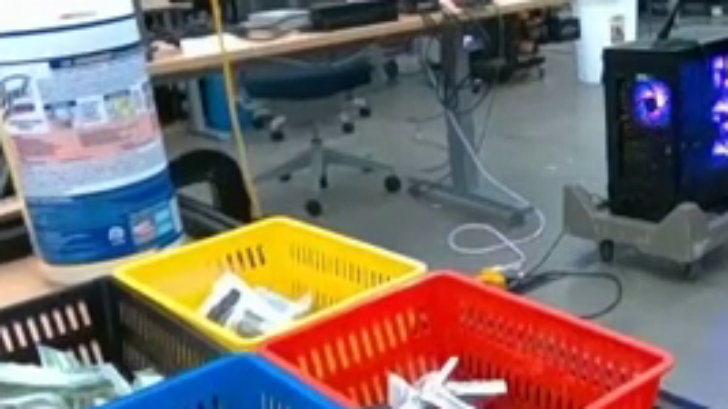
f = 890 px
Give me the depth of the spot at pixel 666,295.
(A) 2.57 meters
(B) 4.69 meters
A
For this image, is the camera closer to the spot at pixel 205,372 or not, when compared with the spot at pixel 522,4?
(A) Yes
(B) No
A
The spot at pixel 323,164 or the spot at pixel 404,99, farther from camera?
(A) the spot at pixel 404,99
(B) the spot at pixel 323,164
A
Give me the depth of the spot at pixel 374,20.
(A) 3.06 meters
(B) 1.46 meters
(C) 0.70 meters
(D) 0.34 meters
A
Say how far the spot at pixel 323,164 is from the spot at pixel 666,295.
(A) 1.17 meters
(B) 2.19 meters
B
